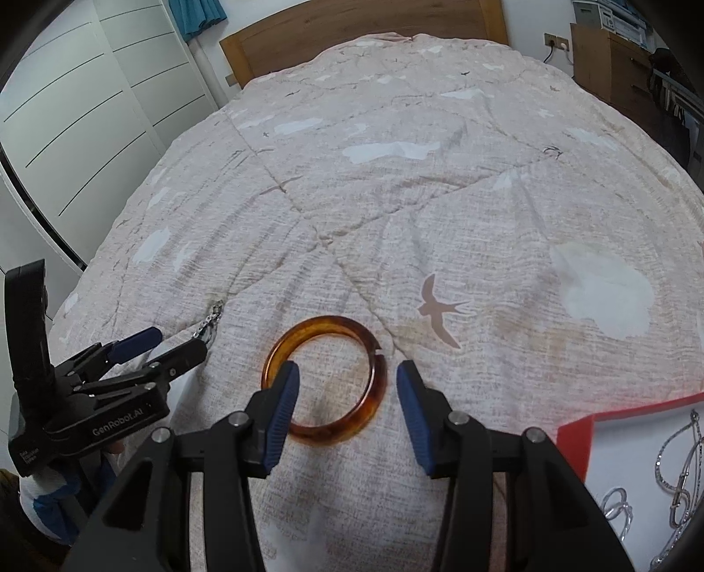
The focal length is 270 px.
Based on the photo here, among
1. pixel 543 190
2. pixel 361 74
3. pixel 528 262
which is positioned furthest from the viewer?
pixel 361 74

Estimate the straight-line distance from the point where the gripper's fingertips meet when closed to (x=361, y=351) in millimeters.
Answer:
26

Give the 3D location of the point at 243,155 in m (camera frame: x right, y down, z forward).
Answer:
(-0.198, -0.266, 0.433)

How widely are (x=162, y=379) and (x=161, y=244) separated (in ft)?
0.923

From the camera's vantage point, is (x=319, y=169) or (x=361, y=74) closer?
(x=319, y=169)

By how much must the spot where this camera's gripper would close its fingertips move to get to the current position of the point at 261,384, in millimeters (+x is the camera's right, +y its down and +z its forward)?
(-54, 17, 23)

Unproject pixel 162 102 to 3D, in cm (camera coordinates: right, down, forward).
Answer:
(-103.2, -107.7, 93.0)

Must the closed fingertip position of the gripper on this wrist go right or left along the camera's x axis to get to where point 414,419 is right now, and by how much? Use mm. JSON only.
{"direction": "right", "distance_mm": 22}

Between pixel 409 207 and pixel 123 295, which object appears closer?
pixel 409 207

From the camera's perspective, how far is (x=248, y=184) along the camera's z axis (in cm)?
33.7

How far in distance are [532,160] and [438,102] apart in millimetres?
255

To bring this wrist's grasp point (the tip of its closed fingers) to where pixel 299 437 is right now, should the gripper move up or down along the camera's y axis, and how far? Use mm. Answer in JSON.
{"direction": "down", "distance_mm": 40}

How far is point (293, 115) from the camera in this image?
0.518 metres

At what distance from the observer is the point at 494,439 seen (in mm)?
66

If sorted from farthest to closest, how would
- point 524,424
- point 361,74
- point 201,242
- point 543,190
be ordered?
1. point 361,74
2. point 201,242
3. point 543,190
4. point 524,424

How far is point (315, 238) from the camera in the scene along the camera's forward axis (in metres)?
0.224

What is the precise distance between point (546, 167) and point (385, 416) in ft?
1.005

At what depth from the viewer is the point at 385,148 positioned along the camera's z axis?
0.296 meters

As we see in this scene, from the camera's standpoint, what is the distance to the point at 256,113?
25.85 inches

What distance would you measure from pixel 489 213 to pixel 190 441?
237mm

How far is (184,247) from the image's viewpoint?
0.939 ft

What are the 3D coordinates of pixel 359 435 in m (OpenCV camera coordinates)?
(0.006, 0.072, 0.126)

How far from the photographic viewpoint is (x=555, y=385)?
0.108 m

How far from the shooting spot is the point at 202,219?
315mm

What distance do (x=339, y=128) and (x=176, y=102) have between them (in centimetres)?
145.3

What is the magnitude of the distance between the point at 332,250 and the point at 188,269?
0.542 feet

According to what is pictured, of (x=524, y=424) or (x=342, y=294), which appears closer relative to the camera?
(x=524, y=424)
